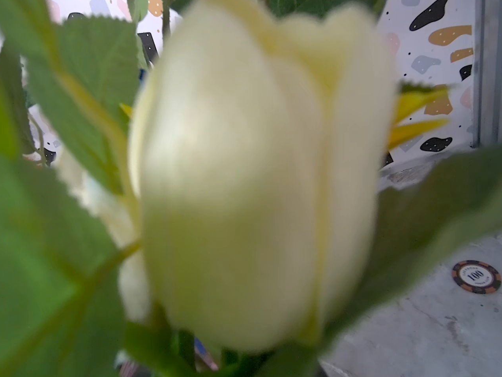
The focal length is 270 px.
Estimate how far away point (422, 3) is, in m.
0.37
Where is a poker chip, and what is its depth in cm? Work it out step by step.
Position in the image: (476, 276)
Edges: (472, 292), (480, 261)
Size in the image = sqrt((480 - 472)**2 + (292 - 261)**2) = 32 px
Real size ~ 3.6 cm
Distance = focal length * real size / size in the image = 270 * 3.6 / 32 = 30.4 cm
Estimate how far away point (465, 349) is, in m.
0.25
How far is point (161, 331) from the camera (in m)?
0.06
